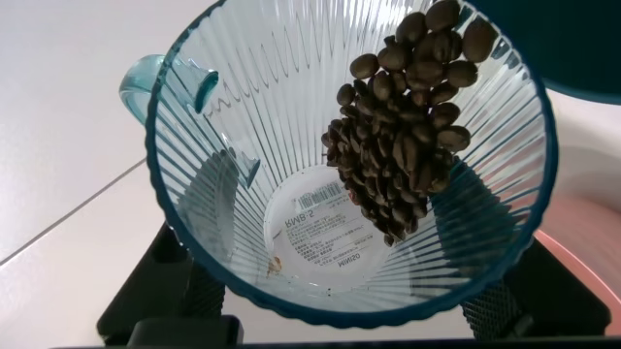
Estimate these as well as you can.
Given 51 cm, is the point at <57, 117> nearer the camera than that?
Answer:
Yes.
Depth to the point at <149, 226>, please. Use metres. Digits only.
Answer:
0.363
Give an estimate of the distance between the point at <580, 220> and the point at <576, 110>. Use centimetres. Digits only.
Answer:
9.3
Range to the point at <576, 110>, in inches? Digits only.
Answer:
9.4
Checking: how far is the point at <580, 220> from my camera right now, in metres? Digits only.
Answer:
0.260
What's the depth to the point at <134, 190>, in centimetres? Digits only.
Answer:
36.5
